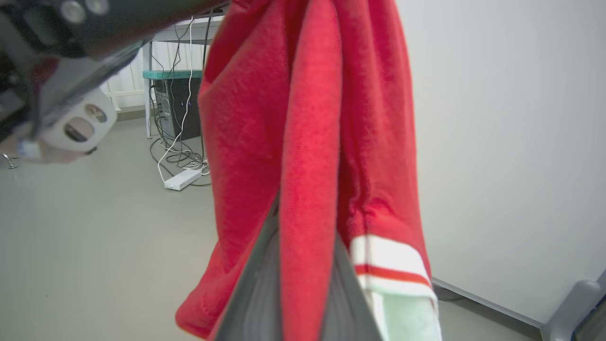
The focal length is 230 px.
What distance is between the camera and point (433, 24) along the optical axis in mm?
480

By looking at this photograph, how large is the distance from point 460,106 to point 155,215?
112.5cm

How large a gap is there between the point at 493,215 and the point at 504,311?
0.282 metres

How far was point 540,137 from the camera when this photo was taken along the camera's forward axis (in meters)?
0.438

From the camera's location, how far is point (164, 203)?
1054 millimetres

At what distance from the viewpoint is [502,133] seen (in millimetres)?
472

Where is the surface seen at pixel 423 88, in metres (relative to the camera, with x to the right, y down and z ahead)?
(0.282, -0.185, 0.529)

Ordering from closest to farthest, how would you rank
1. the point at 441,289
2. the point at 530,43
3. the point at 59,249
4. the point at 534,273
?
the point at 530,43, the point at 534,273, the point at 441,289, the point at 59,249

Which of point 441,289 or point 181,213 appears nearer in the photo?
point 441,289

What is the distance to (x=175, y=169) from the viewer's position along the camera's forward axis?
4.503 ft

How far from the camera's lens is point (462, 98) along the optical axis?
0.493m

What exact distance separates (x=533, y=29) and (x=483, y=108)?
157 mm

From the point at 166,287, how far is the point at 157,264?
11.2 centimetres

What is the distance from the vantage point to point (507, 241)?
527 millimetres

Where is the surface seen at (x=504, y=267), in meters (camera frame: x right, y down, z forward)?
(0.501, 0.243, 0.546)

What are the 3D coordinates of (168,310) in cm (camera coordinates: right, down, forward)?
(-35.3, 37.9, 60.8)

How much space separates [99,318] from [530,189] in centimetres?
107.5

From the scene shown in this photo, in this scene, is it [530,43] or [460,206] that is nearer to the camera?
[530,43]

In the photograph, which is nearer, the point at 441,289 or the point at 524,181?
the point at 524,181

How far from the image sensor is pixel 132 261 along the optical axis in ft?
2.459

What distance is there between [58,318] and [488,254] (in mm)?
1112

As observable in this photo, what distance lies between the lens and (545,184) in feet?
1.491

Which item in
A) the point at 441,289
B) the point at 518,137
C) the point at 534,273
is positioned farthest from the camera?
the point at 441,289
